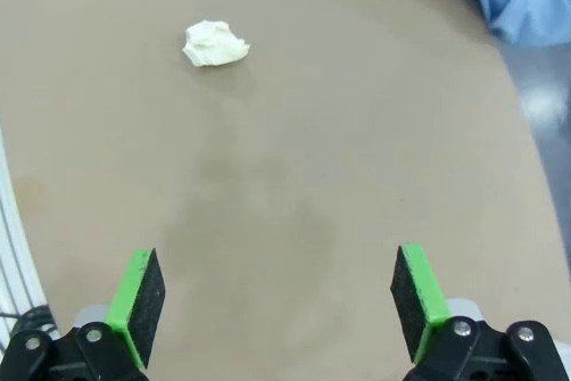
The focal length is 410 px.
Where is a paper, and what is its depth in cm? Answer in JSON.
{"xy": [214, 43], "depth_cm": 41.5}
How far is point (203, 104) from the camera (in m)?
0.412
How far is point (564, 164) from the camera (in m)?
1.481
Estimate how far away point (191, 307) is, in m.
0.379
